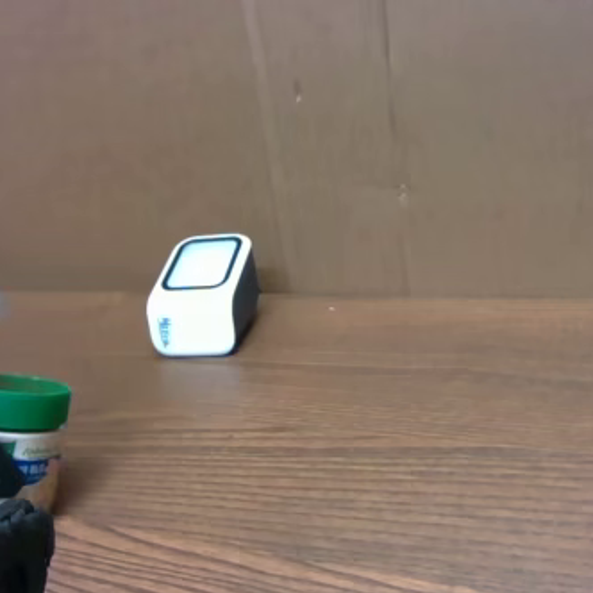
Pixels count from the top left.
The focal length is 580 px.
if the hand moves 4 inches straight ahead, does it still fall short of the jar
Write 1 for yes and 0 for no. 1
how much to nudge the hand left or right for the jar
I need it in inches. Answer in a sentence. The horizontal offset in the image from the tool tip to the jar is 8.1 inches left.
